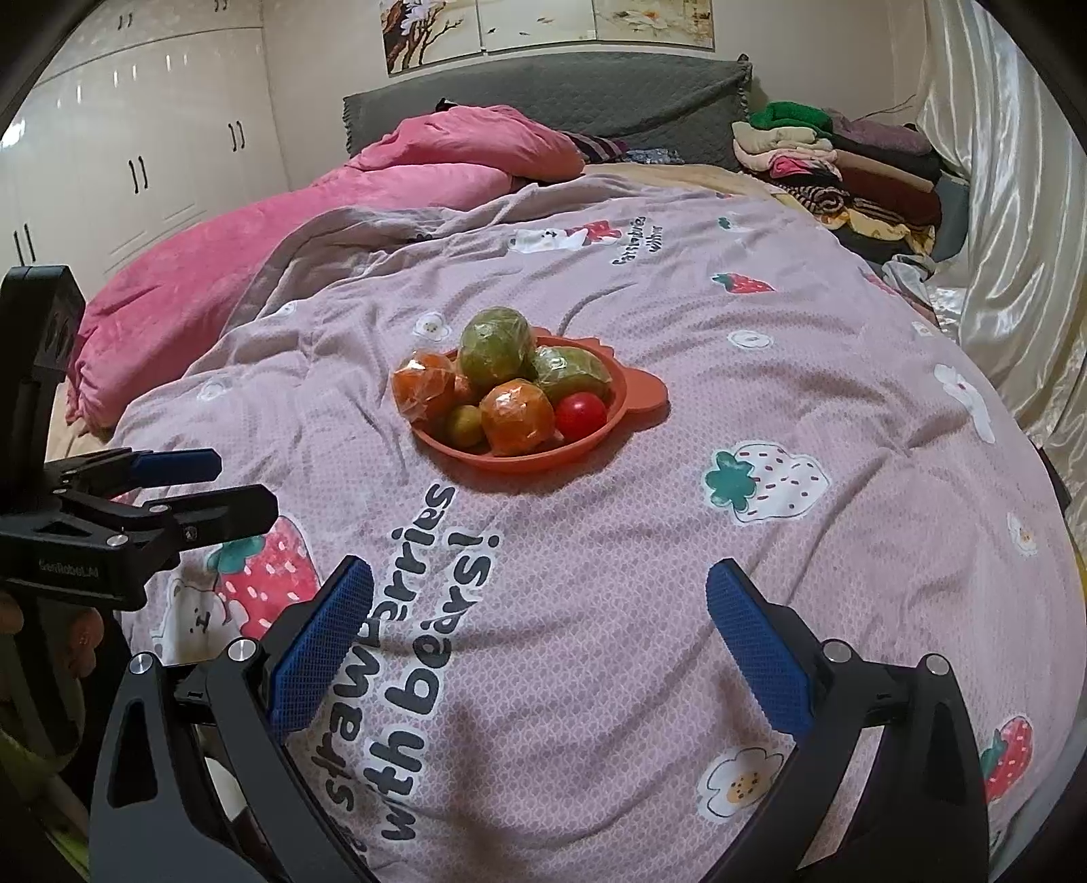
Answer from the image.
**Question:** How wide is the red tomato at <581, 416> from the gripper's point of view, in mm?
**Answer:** 30

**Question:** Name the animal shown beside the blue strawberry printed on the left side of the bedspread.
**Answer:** The strawberry is red; the animal is a white bear.

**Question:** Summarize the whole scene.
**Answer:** A bedroom is seen from behind a black gripper with blue pads, with another similar gripper at the left. An orange dish of round produce, some of it wrapped in clear plastic, sits on a pale pink bedspread printed with strawberries and bears. White cabinets, a grey headboard, folded textiles and a shiny pale curtain surround the bed.

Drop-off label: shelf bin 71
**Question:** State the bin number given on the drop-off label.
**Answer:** The drop-off label gives shelf bin 71.

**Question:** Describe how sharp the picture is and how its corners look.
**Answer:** The scene is mostly clear, with a wide-angle look and dark, rounded corners.

